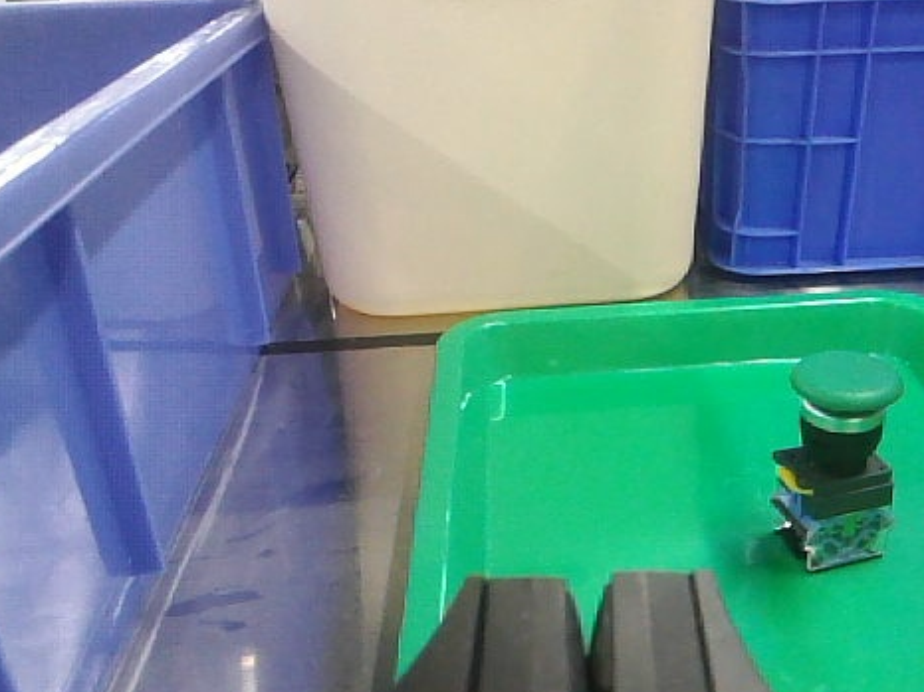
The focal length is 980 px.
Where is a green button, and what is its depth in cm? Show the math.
Pixel: (839, 381)
Edge pixels: (792, 383), (901, 383)
Apparent size = 901 − 792 = 109 px
True size ≈ 3.6 cm
Depth = focal length × true size ÷ apparent size = 980 × 3.6 ÷ 109 = 32.4 cm
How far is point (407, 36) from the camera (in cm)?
48.6
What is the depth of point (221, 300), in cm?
46.8
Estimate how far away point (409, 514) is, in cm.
40.5
